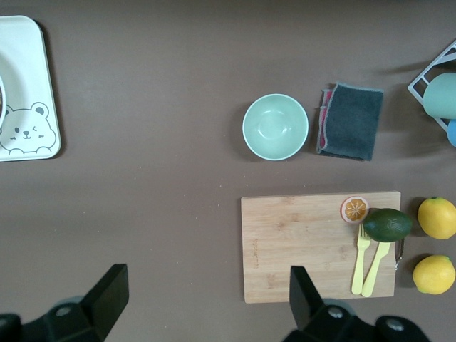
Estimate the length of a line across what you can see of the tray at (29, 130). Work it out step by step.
Physical size ≈ 26.5 cm
Endpoints: (30, 19), (30, 159)
Apparent size = 159 - 19 = 140 px
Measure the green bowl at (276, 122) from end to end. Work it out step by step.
Physical size ≈ 11.9 cm
Endpoints: (242, 127), (308, 127)
Apparent size = 308 - 242 = 66 px
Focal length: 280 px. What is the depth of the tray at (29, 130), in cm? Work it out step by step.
Depth = focal length * physical size / apparent size = 280 * 26.5 / 140 = 53.0 cm
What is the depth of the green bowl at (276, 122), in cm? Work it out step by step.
Depth = focal length * physical size / apparent size = 280 * 11.9 / 66 = 50.5 cm
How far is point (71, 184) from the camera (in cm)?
57.2
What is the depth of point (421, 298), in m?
0.61
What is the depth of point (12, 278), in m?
0.60
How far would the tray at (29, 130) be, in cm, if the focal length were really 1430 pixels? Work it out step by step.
Depth = focal length * physical size / apparent size = 1430 * 26.5 / 140 = 270.7 cm
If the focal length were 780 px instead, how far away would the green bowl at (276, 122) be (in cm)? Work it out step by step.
Depth = focal length * physical size / apparent size = 780 * 11.9 / 66 = 140.6 cm
